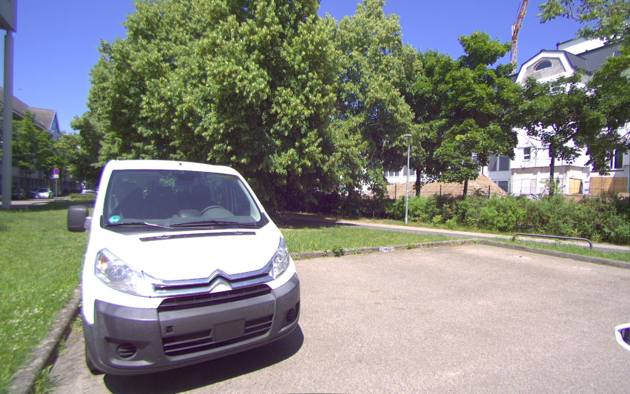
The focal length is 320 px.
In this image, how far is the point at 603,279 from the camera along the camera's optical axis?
644 cm

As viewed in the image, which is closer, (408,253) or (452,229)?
(408,253)

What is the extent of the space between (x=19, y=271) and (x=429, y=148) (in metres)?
18.9

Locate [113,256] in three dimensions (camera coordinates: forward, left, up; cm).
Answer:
(269, 170, -46)

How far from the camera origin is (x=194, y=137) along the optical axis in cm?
1400

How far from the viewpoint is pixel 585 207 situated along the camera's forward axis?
1297 centimetres

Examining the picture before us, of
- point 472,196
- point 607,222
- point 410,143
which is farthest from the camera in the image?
point 410,143

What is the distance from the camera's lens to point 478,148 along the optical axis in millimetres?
15797

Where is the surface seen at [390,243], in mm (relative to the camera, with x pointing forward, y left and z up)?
(9854, -2247, -1287)

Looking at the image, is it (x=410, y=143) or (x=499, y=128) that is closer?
(x=499, y=128)

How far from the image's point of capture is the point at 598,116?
13547 millimetres

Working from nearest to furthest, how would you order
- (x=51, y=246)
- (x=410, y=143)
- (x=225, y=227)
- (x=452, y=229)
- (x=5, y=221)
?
(x=225, y=227), (x=51, y=246), (x=5, y=221), (x=452, y=229), (x=410, y=143)

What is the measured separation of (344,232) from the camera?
12.4 m

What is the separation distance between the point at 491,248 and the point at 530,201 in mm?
5615

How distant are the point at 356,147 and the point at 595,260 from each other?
11.3 meters

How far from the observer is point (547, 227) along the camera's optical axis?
527 inches

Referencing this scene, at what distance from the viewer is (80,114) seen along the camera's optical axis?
32803mm

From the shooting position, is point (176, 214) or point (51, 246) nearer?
point (176, 214)

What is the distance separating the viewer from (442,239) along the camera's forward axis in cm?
1054

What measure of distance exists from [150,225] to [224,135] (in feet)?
28.1

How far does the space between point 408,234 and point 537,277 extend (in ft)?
19.0

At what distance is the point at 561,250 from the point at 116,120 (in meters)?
20.3

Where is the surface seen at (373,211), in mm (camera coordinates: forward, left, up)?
(21034, -3654, -787)
